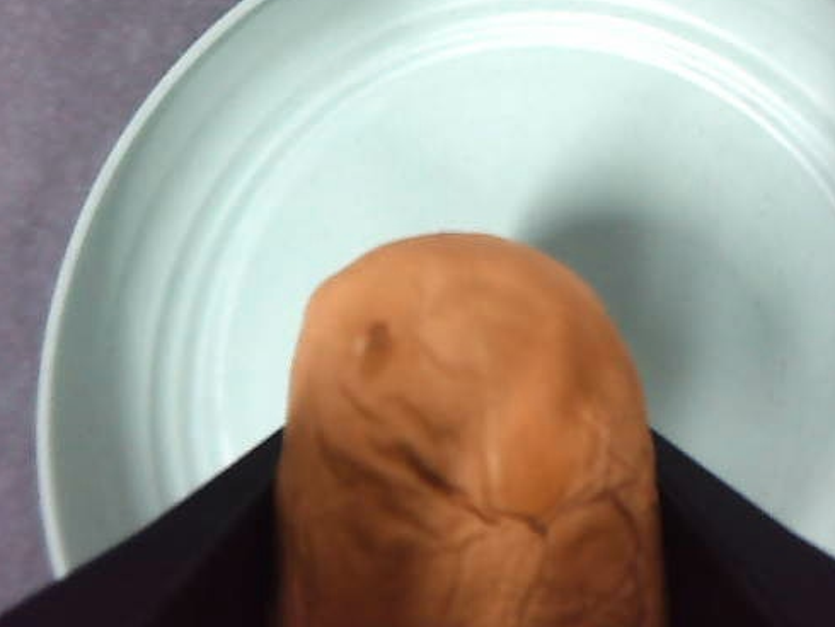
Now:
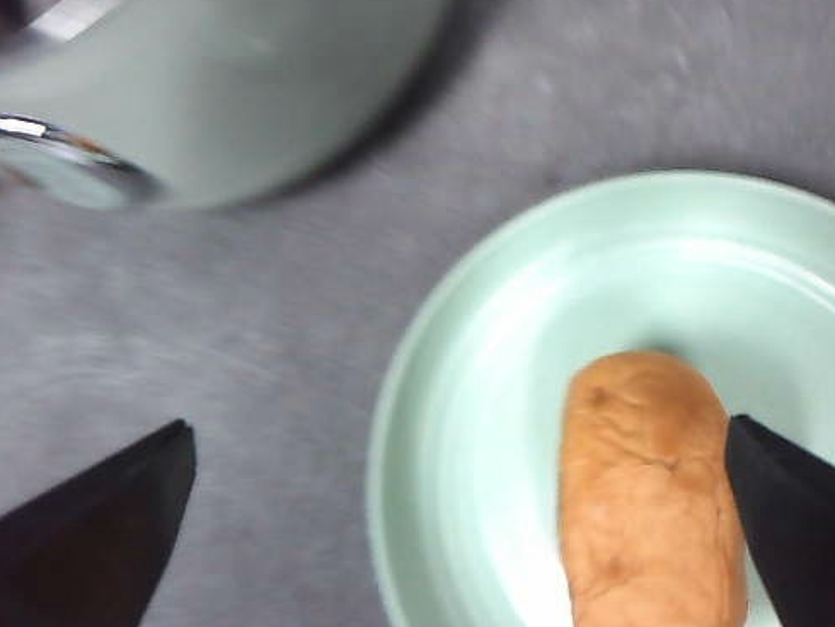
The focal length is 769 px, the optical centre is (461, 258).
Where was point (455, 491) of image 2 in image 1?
[194, 408]
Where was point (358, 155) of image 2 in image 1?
out of view
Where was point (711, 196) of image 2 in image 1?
out of view
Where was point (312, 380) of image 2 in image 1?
out of view
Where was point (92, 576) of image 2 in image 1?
on the gripper
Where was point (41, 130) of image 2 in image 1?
out of view
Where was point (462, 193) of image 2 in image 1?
out of view
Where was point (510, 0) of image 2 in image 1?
out of view
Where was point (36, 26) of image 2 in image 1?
out of view
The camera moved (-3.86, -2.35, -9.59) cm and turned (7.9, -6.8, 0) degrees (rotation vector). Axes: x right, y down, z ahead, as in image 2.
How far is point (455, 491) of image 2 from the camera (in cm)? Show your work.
In image 1: (194, 408)
Lens distortion: small
Corrected for the turn = (194, 408) rotated by (-7.9, 6.8, 0) degrees = (285, 515)
Parallax in x = 285 - 455 = -170 px
Pixels from centre = 285 - 461 = -176 px
Depth = (focal length * move right - pixels from centre * move ahead) / parallax = (769 * (-3.86) - (-176) * (-9.59)) / (-170) = (-2968.34 - 1687.84) / (-170) = -4656.18 / (-170) = 27.4 cm
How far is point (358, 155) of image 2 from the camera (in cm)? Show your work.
In image 1: out of view, so can't triangulate
Depth by eye ~ 34.0 cm
